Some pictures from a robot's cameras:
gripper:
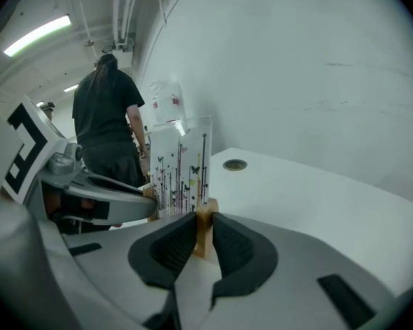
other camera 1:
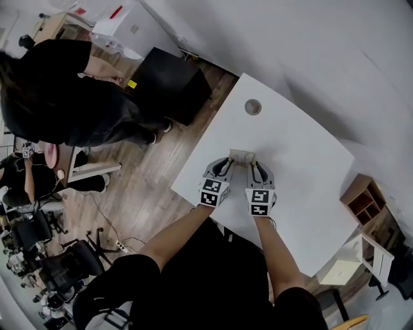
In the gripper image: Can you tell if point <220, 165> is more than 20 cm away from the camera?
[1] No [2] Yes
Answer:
2
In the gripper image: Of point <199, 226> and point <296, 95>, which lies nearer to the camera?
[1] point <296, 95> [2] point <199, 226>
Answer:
2
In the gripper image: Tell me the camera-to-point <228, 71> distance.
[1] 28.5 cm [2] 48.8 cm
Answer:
2
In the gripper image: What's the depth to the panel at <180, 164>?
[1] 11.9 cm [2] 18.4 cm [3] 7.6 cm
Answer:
1
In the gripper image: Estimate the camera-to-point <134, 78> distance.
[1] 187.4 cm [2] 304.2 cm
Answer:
2
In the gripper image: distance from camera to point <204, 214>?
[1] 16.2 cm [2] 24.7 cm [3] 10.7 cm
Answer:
3
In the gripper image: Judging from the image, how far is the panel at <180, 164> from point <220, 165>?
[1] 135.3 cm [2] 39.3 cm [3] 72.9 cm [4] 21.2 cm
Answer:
4
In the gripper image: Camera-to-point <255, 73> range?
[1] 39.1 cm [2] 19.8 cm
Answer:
1
